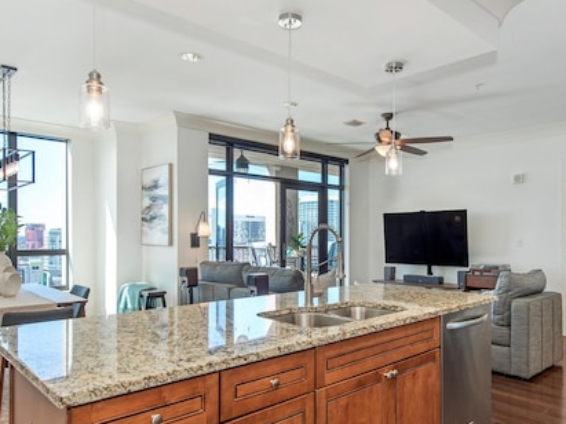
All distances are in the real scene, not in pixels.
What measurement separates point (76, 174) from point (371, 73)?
16.2 feet

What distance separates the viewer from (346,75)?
3.63 meters

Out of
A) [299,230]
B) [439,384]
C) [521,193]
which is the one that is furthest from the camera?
[299,230]

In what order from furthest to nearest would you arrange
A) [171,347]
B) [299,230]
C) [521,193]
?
1. [299,230]
2. [521,193]
3. [171,347]

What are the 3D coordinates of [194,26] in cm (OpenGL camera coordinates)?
(-62, 130, -339)

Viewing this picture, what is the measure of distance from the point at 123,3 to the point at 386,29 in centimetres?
166

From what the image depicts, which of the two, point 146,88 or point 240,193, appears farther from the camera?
point 240,193

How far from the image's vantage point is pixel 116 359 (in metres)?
1.44

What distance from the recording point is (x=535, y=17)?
9.96 ft

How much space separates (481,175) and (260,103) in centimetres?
366

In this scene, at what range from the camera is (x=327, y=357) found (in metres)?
1.79

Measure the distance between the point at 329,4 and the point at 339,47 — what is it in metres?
0.58

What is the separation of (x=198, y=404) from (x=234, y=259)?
17.4ft

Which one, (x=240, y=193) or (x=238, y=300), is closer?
(x=238, y=300)

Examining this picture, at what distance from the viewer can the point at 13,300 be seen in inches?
158

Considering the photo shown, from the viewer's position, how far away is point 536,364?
12.9 ft

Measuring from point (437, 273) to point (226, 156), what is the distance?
3777 millimetres

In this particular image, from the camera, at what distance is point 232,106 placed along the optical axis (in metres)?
5.39

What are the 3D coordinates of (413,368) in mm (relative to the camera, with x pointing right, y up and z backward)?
(644, -769, -2178)

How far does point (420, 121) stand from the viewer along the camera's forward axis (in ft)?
19.4

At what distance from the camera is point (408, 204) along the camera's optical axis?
7.77 metres

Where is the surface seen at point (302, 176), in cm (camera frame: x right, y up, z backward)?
(33, 57, -764)

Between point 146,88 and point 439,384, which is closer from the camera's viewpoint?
point 439,384
